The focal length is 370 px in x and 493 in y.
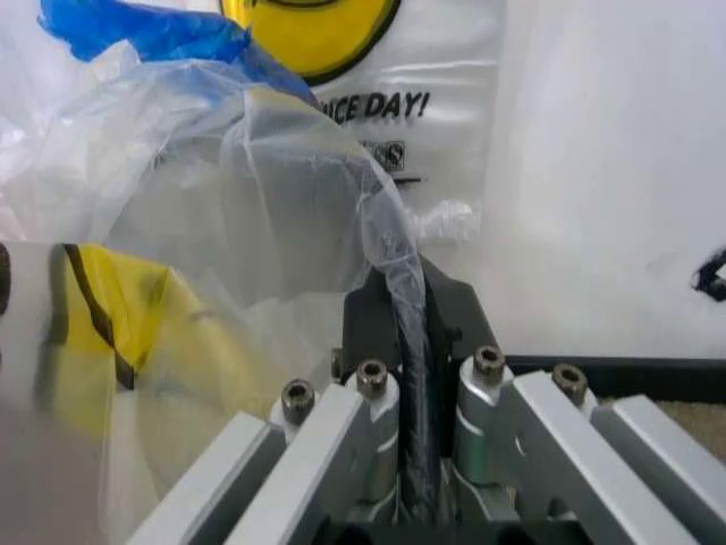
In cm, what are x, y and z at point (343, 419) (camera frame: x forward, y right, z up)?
(6.9, -0.3, -2.0)

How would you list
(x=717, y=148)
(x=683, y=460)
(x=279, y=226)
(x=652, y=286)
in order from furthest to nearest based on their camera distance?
(x=652, y=286) → (x=717, y=148) → (x=279, y=226) → (x=683, y=460)

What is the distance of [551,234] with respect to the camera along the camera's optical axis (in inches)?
15.01

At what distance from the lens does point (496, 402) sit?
7.9 cm

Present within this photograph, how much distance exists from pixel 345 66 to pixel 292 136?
0.194m

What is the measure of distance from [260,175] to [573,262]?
1.232ft

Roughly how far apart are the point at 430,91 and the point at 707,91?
0.764 ft

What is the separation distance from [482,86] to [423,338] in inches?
10.09

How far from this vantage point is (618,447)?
0.228 feet

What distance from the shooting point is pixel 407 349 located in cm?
10.2

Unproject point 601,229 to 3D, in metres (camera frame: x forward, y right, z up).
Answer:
(0.372, 0.247, 0.038)

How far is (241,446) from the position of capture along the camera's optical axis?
0.227ft

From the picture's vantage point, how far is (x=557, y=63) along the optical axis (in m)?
0.309

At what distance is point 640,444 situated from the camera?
6.5cm

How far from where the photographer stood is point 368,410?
75 millimetres

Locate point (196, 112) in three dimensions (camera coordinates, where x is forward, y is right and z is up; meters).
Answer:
(0.137, -0.062, 0.047)

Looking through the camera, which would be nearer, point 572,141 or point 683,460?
point 683,460

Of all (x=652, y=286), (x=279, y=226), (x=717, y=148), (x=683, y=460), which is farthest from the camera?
(x=652, y=286)

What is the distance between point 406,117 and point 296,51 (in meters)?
0.106

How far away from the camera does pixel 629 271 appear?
1.280 feet

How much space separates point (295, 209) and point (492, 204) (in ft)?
0.970

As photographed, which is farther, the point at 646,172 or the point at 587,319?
the point at 587,319
